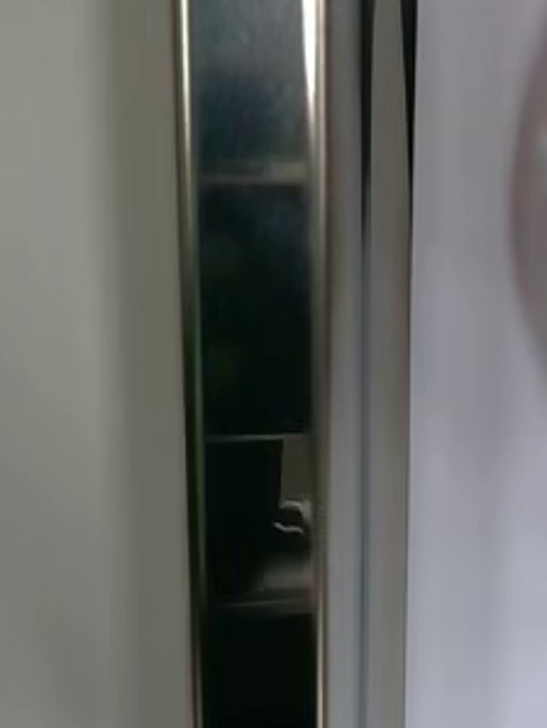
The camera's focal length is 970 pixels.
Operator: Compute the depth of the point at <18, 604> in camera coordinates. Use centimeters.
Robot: 11.2 centimeters
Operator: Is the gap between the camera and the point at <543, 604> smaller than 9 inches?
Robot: Yep
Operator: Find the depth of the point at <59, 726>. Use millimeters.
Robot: 114 millimeters
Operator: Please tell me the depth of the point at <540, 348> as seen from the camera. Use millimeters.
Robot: 110 millimeters
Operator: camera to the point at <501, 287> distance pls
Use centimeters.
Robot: 10.9 centimeters
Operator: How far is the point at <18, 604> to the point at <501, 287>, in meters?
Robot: 0.067 meters
